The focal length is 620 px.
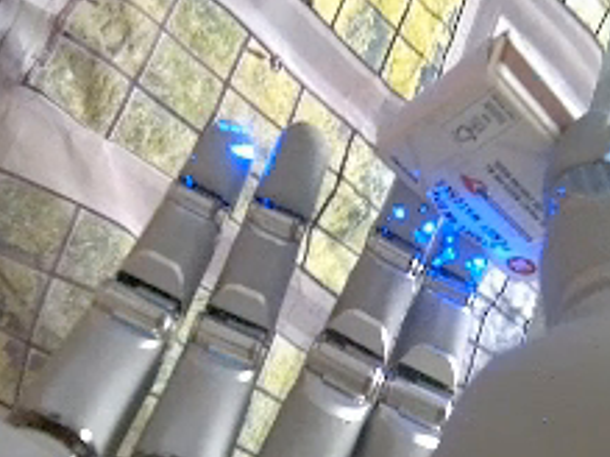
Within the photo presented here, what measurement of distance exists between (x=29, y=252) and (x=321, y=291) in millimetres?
275

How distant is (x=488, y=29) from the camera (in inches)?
31.83

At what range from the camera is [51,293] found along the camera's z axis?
494 millimetres

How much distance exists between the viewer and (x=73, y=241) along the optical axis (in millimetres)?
504

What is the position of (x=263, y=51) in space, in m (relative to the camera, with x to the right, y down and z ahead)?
(-0.039, -0.150, 0.636)

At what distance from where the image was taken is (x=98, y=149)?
53.1 centimetres

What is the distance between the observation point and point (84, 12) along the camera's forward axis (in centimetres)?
55.7

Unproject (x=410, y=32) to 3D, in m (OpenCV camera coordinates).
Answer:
(0.120, -0.195, 0.741)

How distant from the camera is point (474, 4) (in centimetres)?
80.1

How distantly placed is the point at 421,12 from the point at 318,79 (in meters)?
0.167

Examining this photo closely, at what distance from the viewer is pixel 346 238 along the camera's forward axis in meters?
0.665

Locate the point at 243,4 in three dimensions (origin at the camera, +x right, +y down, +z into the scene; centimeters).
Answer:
(-5.6, -18.7, 63.1)

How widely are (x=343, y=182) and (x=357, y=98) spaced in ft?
0.282

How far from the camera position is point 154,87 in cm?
56.9

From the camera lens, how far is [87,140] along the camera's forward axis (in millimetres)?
528
